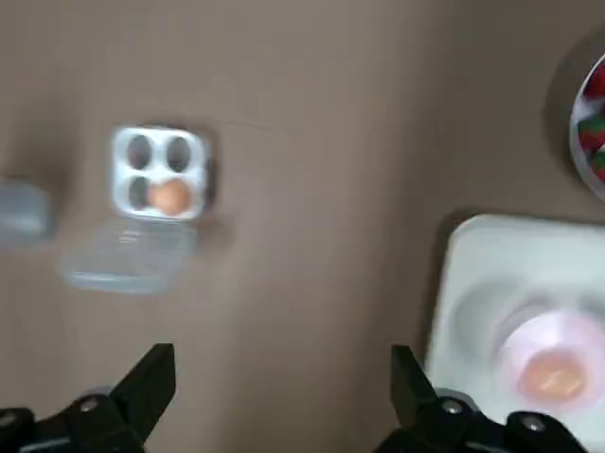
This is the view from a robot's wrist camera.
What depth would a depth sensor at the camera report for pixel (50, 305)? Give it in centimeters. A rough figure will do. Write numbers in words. Forty-nine centimetres.
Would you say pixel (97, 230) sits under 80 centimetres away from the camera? Yes.
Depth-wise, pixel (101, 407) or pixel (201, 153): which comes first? Pixel (101, 407).
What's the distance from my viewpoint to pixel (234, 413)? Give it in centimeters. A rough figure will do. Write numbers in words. Forty-nine centimetres.
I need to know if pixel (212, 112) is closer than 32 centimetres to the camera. No.
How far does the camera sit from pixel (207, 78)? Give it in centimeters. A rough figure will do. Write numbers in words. Forty-two centimetres.
